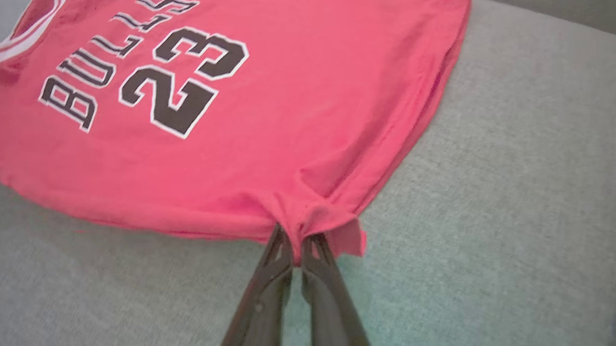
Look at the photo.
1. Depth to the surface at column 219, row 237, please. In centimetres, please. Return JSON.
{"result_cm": 15.6}
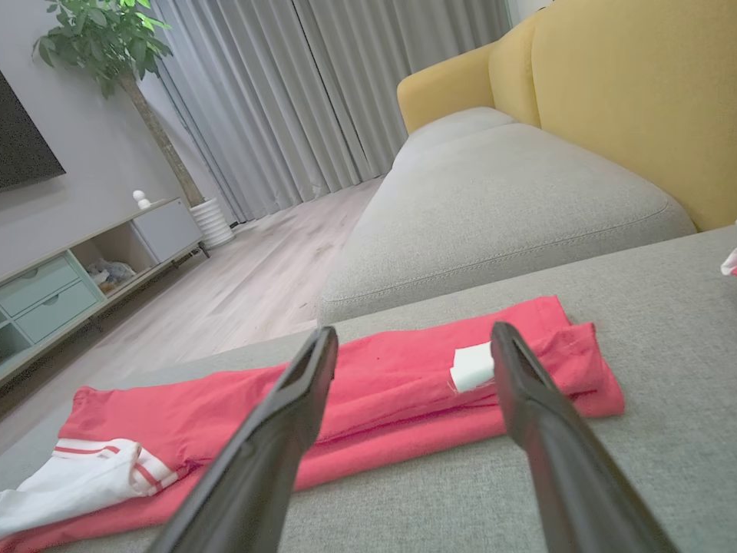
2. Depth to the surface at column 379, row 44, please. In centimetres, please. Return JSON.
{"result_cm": 320.1}
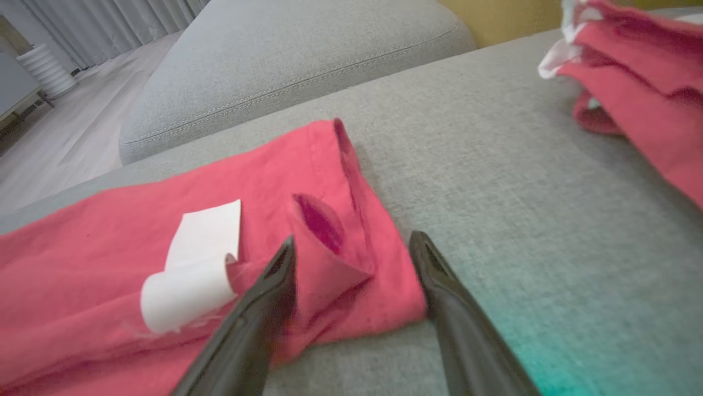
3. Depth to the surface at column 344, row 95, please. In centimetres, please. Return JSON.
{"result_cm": 21.6}
